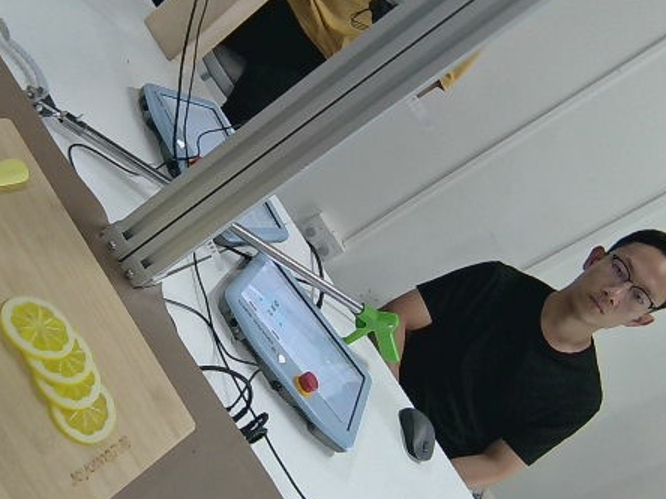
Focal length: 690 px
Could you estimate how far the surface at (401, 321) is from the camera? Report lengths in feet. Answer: Approx. 5.5 feet
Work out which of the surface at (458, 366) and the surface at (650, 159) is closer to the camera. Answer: The surface at (458, 366)
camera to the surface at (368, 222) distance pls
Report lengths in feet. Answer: Approx. 8.5 feet
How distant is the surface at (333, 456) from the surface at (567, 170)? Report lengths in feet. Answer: Approx. 5.5 feet
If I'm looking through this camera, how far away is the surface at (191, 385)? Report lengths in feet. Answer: Approx. 2.1 feet
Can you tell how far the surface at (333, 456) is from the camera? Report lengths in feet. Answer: Approx. 3.3 feet
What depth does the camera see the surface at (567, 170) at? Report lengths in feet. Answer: Approx. 7.8 feet
